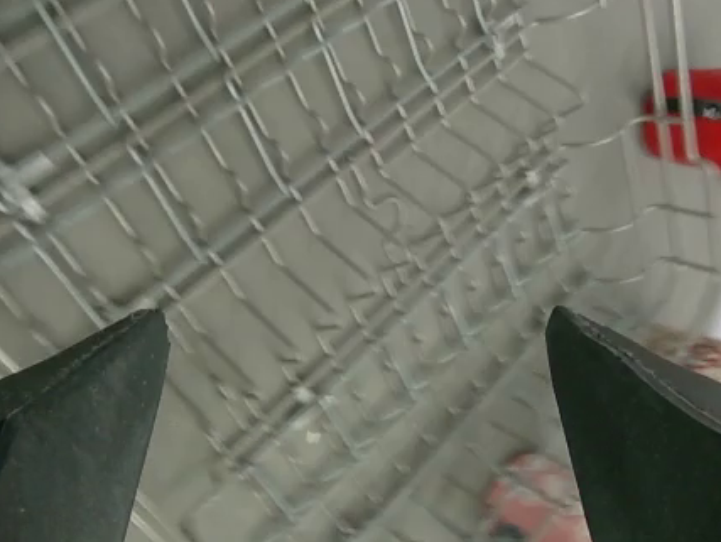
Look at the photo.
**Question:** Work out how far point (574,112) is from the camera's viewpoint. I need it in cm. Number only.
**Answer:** 51.7

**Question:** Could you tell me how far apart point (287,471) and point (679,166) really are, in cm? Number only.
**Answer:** 48.5

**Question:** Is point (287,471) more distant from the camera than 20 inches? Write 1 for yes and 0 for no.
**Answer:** 0

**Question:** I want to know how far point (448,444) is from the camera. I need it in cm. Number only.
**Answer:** 52.6

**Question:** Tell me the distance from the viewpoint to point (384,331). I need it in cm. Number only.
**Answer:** 44.5

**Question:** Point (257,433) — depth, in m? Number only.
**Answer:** 0.401

